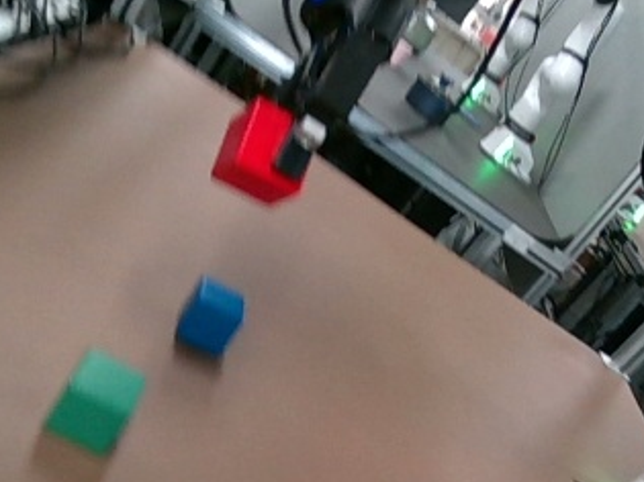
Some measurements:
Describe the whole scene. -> A dark gripper holds a red block above a plain brownish table, where a blue block and a green block are resting. Behind the table there is a metal frame, and beyond it are white robot arms with green lights on a grey surface. Cables and other clutter can be seen around the edges of the table.
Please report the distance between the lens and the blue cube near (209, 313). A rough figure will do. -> About 80 cm.
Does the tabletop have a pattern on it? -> No, it looks plain, with a smooth brownish surface.
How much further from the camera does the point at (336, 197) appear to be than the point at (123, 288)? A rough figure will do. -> Depth difference is 66 cm.
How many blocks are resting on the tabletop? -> Two blocks.
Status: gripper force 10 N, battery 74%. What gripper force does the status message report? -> 10 N.
